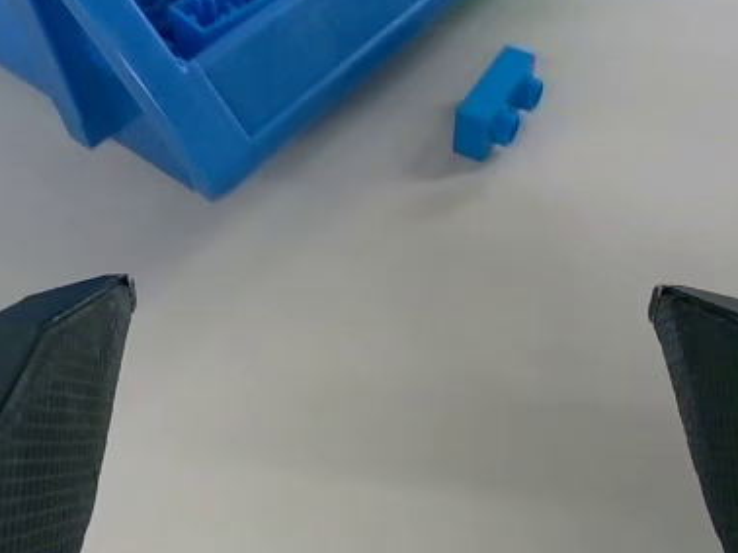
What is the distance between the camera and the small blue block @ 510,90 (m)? 0.204 metres
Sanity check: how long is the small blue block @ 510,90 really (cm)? 3.3 centimetres
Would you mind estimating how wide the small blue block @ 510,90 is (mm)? 16 millimetres
